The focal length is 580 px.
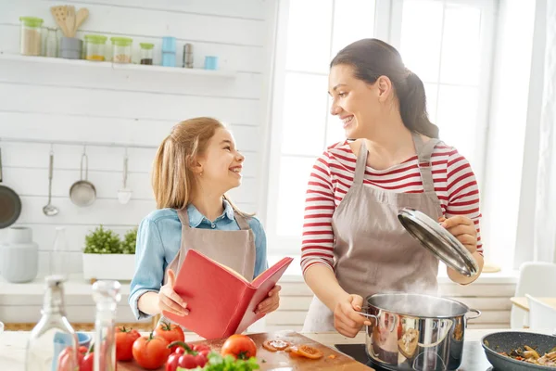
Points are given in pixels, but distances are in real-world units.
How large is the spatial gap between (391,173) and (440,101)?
6.69ft

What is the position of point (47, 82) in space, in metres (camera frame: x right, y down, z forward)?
(-1.18, -0.53, 2.97)

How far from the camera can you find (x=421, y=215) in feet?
4.04

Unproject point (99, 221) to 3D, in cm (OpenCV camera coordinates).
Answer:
(-94, 19, 306)

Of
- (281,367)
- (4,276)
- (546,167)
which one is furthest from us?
(546,167)

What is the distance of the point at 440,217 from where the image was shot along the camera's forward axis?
1621 mm

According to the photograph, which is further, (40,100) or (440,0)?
(440,0)

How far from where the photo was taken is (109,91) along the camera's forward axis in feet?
9.95

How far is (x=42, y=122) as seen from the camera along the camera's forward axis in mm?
2973

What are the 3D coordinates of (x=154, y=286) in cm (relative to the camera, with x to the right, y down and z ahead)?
(-36, 29, 167)

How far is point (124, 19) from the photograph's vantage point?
119 inches

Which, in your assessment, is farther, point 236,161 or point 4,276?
point 4,276

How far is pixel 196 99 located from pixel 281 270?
1936 millimetres

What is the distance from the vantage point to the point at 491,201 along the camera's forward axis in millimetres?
3607

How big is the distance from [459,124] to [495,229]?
689 millimetres

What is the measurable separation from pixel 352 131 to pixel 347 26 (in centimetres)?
189

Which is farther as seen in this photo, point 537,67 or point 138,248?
point 537,67

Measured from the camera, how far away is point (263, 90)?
126 inches

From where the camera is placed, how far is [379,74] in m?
1.71

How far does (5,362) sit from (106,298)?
0.63 meters

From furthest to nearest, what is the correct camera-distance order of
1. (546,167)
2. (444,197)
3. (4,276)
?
(546,167) > (4,276) > (444,197)

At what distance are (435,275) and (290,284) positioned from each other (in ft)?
4.41

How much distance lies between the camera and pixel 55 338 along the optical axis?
0.87m
